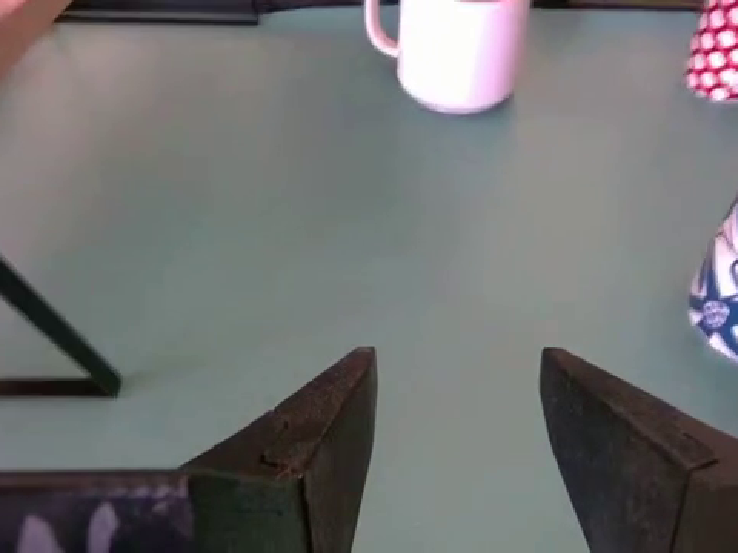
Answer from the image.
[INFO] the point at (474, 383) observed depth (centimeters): 24.6
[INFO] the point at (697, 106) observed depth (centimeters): 39.2
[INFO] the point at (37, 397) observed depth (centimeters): 25.2
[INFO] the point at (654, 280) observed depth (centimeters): 28.2
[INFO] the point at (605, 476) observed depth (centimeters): 7.5
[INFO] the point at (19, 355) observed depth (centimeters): 26.9
